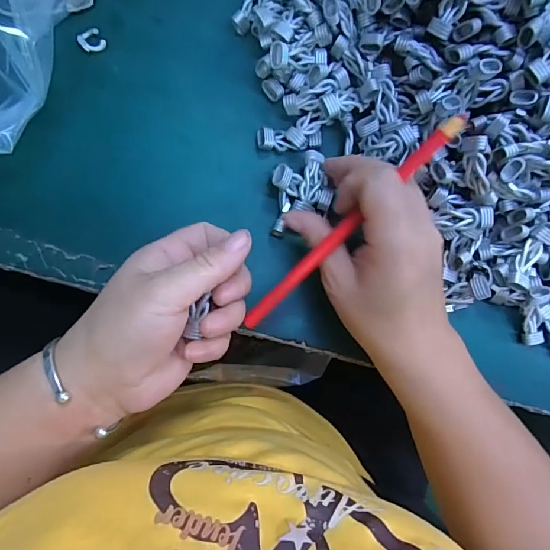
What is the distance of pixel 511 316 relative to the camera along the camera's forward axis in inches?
12.37

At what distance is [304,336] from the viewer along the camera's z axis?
0.297 m

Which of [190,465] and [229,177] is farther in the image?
[229,177]

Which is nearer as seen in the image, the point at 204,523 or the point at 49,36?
the point at 204,523

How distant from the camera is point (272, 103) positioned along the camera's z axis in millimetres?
300

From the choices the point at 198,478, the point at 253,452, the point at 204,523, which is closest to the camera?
the point at 204,523

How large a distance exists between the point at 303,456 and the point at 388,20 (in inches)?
11.55

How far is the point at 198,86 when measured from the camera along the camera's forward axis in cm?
29.6

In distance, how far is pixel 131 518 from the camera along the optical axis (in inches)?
6.62

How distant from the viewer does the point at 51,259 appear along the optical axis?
0.275 metres

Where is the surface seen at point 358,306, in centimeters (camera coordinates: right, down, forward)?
(4.7, 1.7, 24.0)

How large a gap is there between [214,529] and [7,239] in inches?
8.43

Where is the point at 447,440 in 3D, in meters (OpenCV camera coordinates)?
(0.103, 0.099, 0.255)

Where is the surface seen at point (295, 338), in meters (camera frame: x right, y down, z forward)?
(0.015, 0.044, 0.296)

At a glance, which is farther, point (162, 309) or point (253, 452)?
point (253, 452)

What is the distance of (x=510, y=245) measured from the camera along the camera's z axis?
0.981ft

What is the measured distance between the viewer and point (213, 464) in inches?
8.51

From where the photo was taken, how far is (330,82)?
281mm

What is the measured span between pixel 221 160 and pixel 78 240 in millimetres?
109

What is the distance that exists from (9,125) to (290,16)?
185 millimetres

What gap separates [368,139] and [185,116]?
128 millimetres

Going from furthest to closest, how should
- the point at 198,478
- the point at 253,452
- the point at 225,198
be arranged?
the point at 225,198 > the point at 253,452 > the point at 198,478

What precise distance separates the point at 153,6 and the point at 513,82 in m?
0.244
